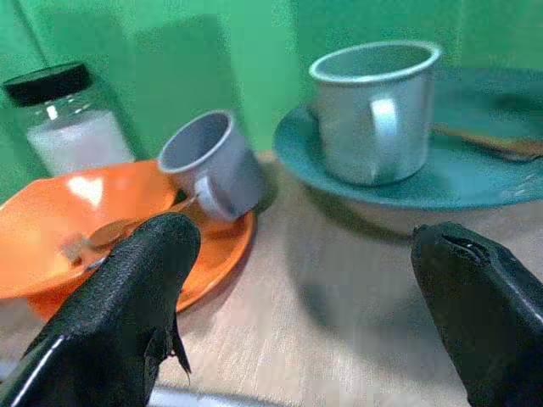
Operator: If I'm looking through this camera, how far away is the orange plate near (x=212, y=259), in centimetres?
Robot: Roughly 28.7cm from the viewpoint.
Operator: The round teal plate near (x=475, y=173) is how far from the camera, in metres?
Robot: Approximately 0.231m.
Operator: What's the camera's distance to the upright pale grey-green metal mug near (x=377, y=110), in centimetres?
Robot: Approximately 19.3cm.
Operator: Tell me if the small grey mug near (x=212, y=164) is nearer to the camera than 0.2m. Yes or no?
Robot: no
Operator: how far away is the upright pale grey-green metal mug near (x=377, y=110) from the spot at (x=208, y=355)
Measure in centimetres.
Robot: About 18.1cm apart.
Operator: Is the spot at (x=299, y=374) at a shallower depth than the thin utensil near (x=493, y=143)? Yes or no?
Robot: yes
